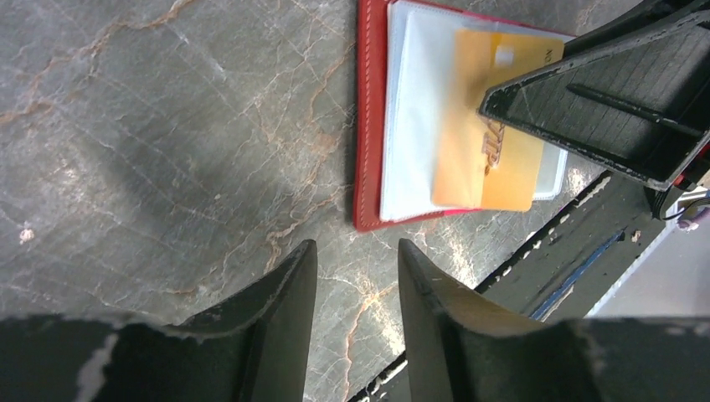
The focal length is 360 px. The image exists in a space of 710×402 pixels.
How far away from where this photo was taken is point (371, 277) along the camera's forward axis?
18.9 centimetres

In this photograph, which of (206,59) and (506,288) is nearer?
(206,59)

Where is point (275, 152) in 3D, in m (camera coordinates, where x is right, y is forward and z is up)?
(-0.034, 0.147, 0.020)

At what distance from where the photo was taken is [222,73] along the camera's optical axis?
13.0 cm

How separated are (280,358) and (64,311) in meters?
0.095

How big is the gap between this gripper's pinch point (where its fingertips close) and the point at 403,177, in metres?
0.045

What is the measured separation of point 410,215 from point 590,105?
9.1 centimetres

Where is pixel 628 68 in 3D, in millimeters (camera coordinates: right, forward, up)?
(104, 139, 52)

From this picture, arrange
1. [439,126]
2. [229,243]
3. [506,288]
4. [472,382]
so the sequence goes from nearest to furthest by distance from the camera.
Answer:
[472,382], [229,243], [439,126], [506,288]

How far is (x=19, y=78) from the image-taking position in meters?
0.104

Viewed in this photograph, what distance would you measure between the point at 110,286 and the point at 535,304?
0.275 metres

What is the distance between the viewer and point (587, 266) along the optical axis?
0.300 meters

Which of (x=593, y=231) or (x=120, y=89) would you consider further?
(x=593, y=231)

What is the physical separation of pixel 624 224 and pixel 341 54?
0.999ft

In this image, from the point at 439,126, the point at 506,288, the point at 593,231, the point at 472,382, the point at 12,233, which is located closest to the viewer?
the point at 472,382

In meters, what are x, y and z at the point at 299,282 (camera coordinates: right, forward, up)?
(-0.017, 0.101, -0.022)

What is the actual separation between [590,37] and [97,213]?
217 millimetres

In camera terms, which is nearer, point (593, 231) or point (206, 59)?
point (206, 59)

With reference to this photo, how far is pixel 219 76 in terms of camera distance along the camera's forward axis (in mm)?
130

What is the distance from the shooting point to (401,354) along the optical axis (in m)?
0.218

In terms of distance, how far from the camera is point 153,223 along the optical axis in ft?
0.428

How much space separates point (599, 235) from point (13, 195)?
365 millimetres

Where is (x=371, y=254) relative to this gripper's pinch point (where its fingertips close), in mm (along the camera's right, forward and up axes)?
(7, 36, -8)

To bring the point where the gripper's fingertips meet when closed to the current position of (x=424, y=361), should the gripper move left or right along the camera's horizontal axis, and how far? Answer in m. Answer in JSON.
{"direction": "right", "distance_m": 0.017}

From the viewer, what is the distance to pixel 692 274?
449mm

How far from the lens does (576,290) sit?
0.301 meters

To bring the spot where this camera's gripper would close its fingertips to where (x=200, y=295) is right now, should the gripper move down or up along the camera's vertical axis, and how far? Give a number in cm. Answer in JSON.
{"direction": "down", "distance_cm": 1.9}
